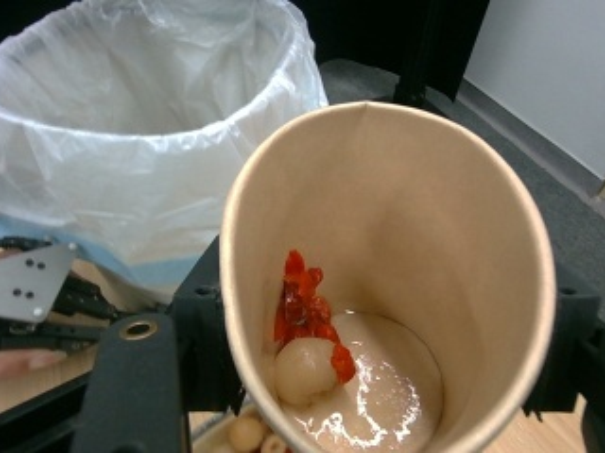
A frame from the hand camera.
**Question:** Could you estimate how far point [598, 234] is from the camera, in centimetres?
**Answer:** Around 125.6 centimetres.

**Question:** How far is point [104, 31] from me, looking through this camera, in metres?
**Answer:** Around 0.346 metres.

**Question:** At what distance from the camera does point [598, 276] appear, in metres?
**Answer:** Around 1.154 metres.

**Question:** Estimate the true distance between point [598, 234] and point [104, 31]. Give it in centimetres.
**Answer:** Around 145.4 centimetres.

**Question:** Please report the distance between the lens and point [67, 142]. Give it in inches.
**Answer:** Around 8.8 inches.

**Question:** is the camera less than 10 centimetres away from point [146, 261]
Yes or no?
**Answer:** No.

